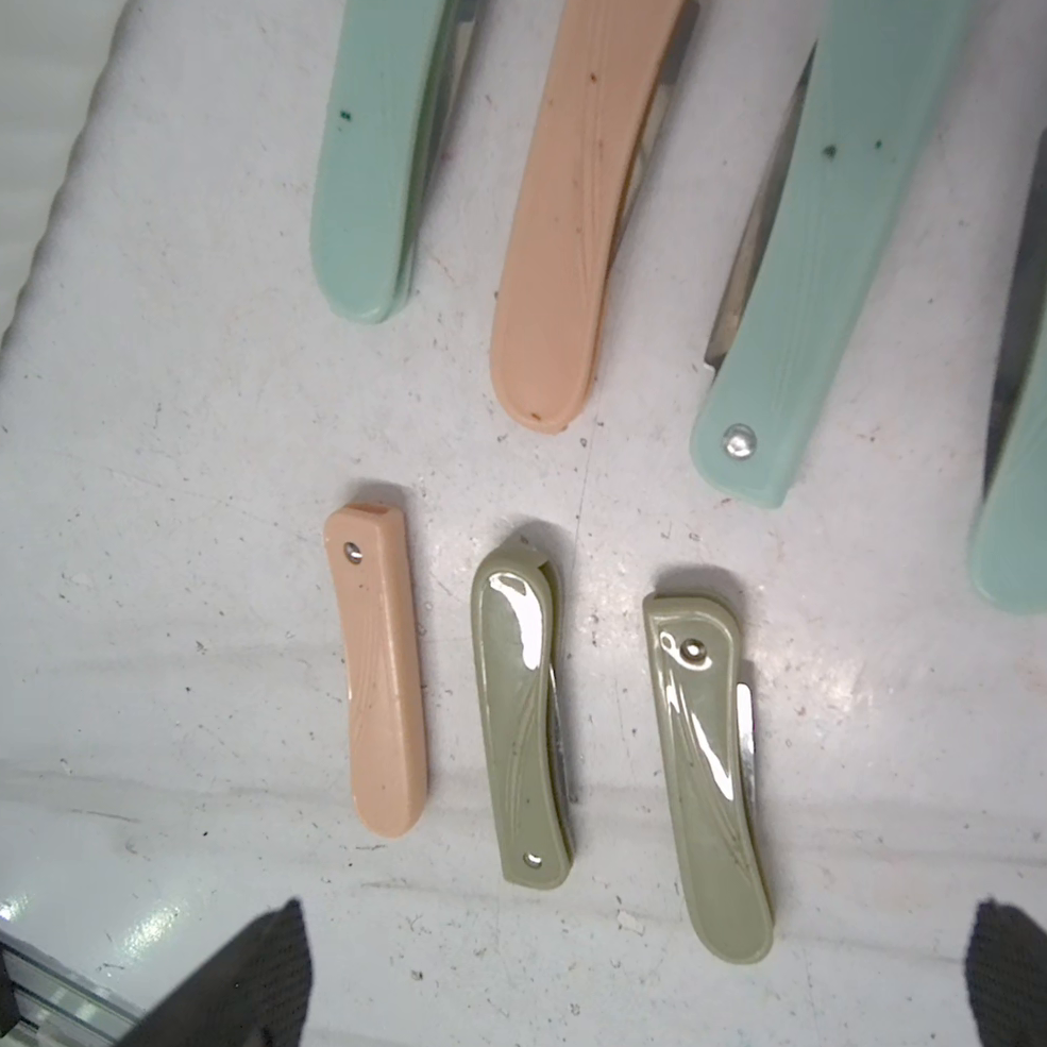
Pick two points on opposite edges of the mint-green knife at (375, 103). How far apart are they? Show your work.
Physical span: about 2.3 cm
Opposite edges: (330, 93), (447, 119)
Span in the image = sqrt((447 - 330)^2 + (119 - 93)^2) = 120 px
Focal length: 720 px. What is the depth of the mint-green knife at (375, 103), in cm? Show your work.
Depth = focal length * physical span / span in the image = 720 * 2.3 / 120 = 13.8 cm
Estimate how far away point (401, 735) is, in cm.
19.8
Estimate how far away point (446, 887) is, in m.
0.232
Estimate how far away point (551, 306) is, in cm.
14.0
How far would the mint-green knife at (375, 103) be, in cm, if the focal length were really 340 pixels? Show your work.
Depth = focal length * physical span / span in the image = 340 * 2.3 / 120 = 6.5 cm
